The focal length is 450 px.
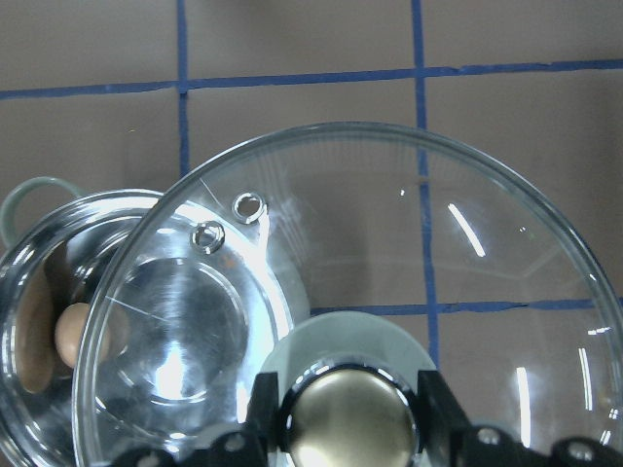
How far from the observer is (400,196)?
42.4cm

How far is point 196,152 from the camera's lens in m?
0.460

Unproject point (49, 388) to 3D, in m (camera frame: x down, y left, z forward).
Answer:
(0.131, 0.222, 0.371)

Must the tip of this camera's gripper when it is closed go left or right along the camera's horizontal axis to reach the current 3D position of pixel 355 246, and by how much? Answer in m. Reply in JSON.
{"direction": "right", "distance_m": 0.027}

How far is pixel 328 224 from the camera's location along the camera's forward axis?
41.7cm

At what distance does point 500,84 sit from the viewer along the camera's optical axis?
45.0 centimetres

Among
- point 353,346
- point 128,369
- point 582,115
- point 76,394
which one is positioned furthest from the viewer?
point 582,115

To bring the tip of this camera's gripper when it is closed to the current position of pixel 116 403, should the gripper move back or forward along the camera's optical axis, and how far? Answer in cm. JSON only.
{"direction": "forward", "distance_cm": 6.3}

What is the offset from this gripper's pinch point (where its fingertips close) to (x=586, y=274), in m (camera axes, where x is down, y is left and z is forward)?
(-0.040, -0.113, 0.047)

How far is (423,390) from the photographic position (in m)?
0.141

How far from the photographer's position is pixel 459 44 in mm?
453

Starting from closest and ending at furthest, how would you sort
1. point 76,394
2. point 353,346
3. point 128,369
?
point 353,346
point 76,394
point 128,369

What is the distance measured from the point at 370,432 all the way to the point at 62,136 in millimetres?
460

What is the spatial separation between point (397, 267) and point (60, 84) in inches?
15.57

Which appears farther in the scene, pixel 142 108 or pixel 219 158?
pixel 142 108

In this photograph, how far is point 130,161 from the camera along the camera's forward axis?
0.462 m

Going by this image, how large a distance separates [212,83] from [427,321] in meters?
0.325

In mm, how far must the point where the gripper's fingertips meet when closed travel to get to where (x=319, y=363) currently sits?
23

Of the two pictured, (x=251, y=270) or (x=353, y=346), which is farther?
(x=251, y=270)

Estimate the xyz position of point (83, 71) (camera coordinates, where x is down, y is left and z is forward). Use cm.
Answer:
(-16.6, 24.3, 46.6)

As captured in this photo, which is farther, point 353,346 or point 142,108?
point 142,108

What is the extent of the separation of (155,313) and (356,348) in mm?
138

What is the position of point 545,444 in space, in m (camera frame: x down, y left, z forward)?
(0.189, -0.202, 0.396)

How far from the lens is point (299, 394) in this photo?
141 millimetres

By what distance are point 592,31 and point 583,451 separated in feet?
1.575

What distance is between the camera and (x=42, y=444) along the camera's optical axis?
1.149 ft
